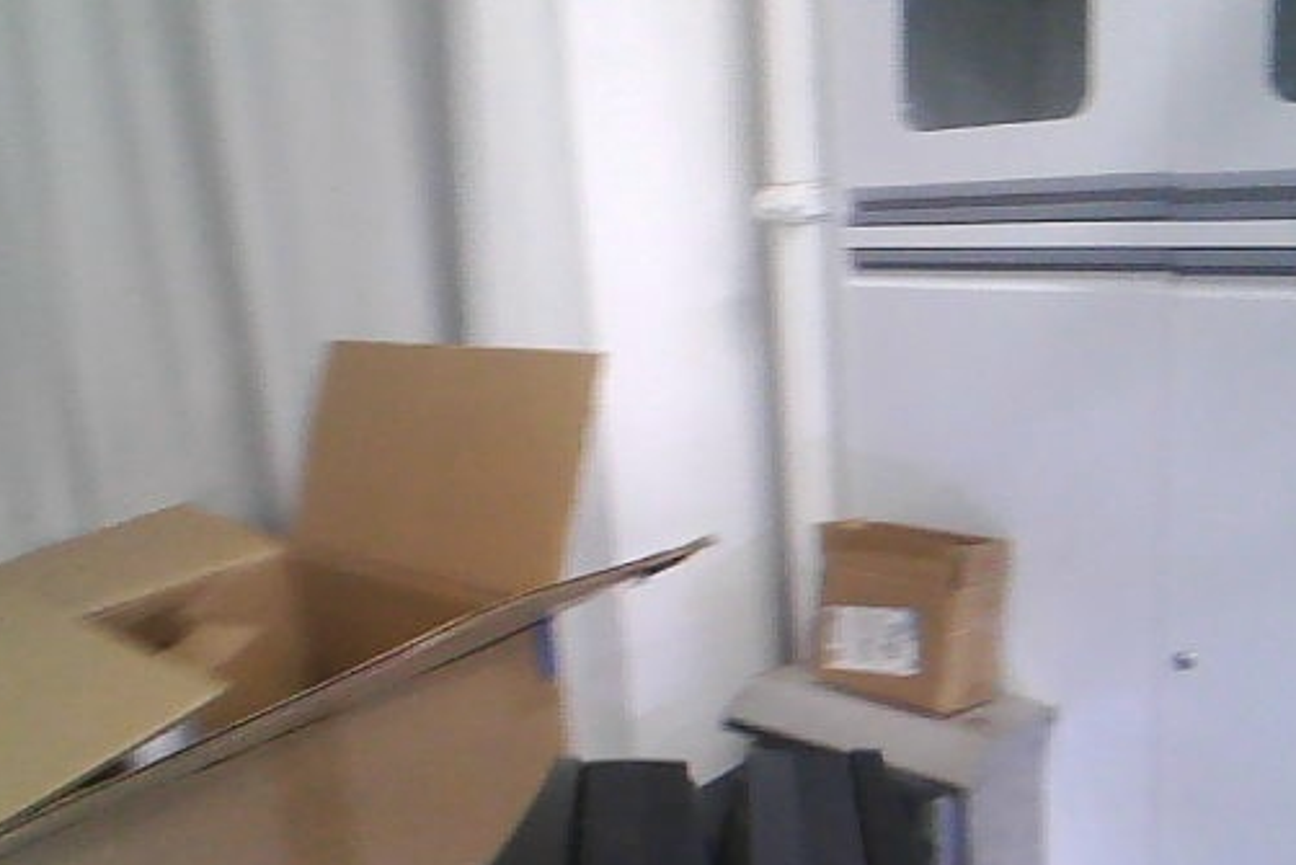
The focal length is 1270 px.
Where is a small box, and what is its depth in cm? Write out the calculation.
Pixel: (912, 595)
Edges: (904, 706), (916, 528)
Size in the image = sqrt((916 - 904)^2 + (706 - 528)^2) = 178 px
True size ≈ 20.4 cm
Distance = focal length * true size / size in the image = 1270 * 20.4 / 178 = 145.6 cm
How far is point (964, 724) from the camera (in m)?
1.437
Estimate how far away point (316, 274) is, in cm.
141.5
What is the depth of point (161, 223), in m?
1.345
